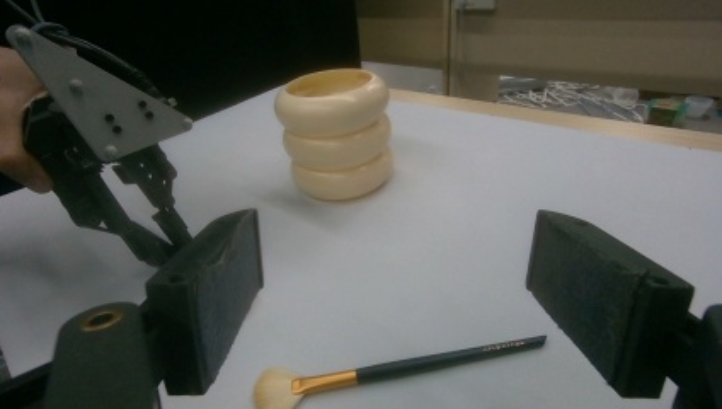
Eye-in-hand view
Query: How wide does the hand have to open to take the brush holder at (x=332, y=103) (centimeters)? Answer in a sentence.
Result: The real width of the brush holder at (x=332, y=103) is roughly 9.6 cm.
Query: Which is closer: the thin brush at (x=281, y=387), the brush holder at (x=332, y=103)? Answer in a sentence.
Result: Looking at the thin brush at (x=281, y=387) and the brush holder at (x=332, y=103), what sits nearer the lens is the thin brush.
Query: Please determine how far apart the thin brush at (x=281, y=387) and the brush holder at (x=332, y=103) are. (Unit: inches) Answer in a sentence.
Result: Between the thin brush at (x=281, y=387) and the brush holder at (x=332, y=103), the distance is 8.0 in.
